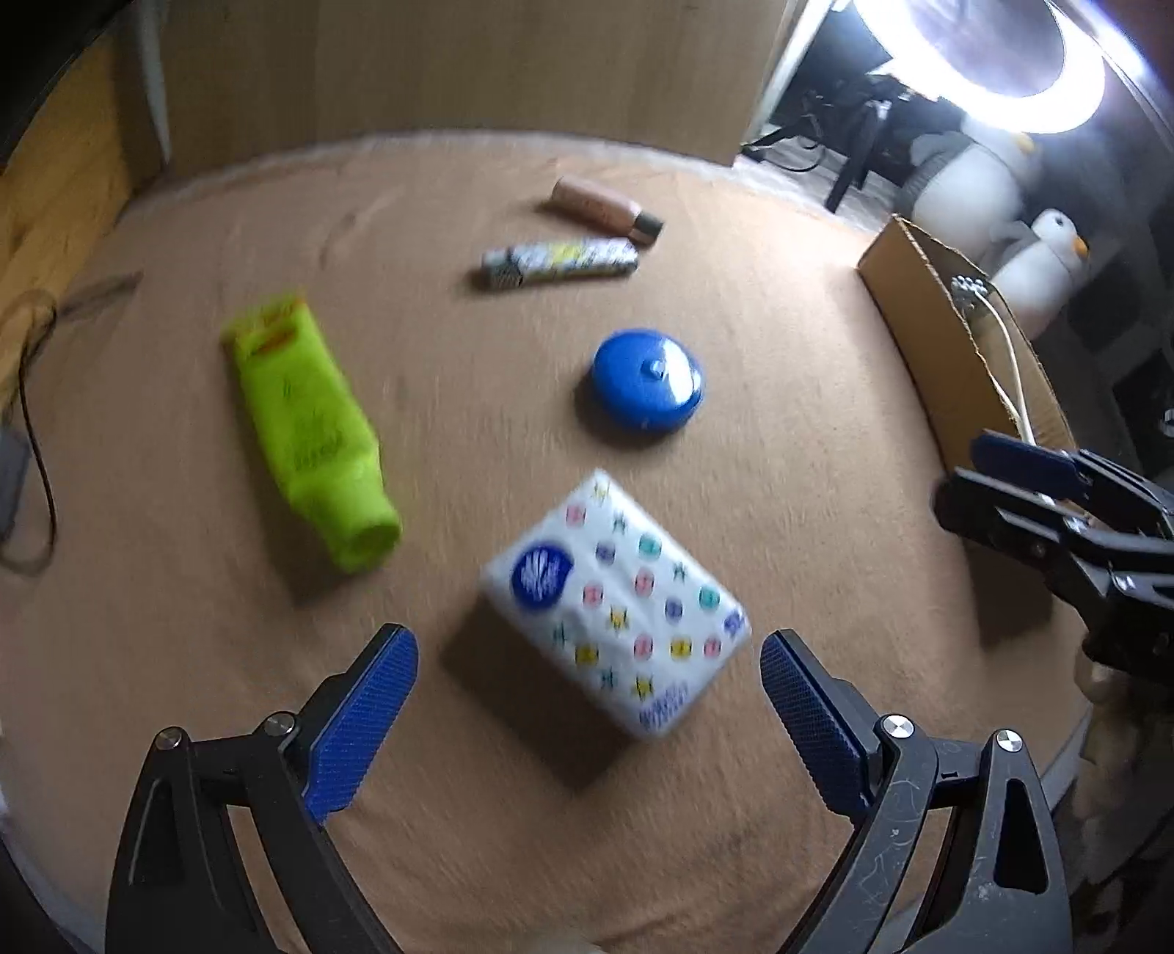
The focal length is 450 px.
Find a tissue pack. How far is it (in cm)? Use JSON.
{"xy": [614, 601], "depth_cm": 13.3}
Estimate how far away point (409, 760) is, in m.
0.13
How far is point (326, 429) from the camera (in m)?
0.15
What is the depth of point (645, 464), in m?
0.19
